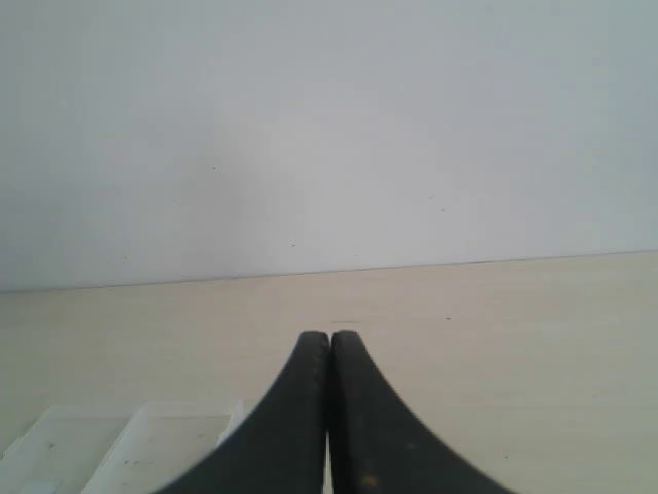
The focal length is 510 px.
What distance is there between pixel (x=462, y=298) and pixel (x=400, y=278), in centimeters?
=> About 9.5 centimeters apart.
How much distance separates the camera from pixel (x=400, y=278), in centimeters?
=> It's roughly 66.8 centimeters from the lens.
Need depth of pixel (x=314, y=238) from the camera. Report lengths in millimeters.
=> Its depth is about 686 millimeters.
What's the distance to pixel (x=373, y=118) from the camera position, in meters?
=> The depth is 0.610 meters.
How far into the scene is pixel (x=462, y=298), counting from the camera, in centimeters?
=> Around 59.9 centimeters.
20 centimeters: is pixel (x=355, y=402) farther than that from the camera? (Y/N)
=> N
